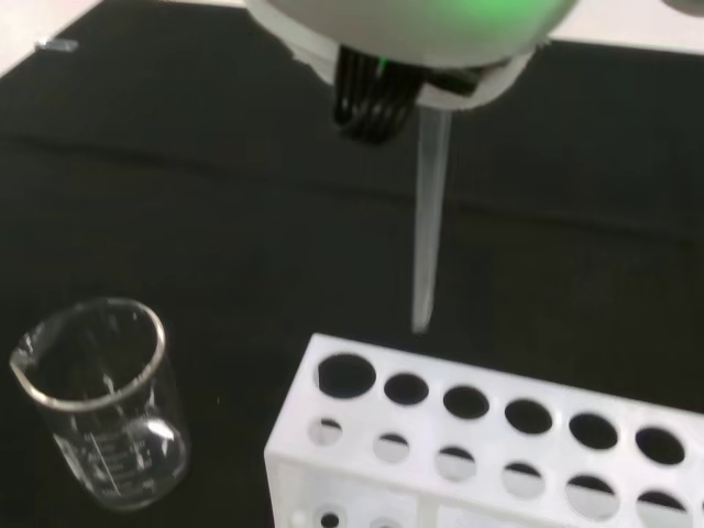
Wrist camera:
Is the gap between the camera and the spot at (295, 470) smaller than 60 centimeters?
Yes.

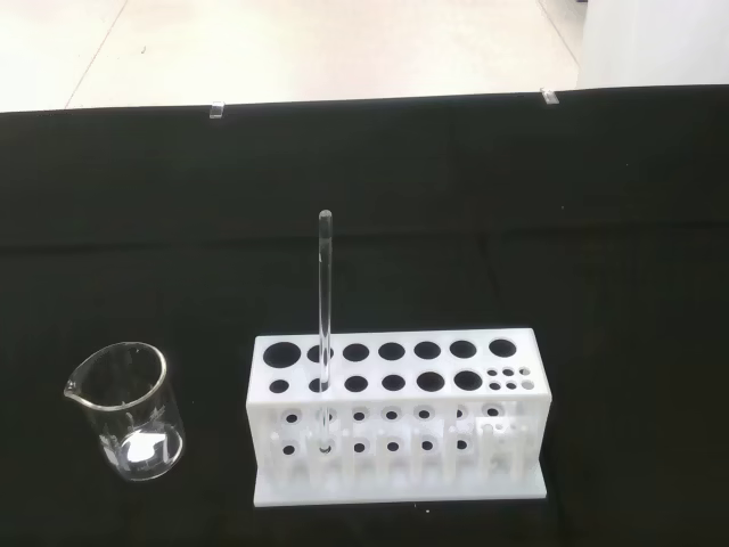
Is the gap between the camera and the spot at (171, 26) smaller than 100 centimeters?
No.

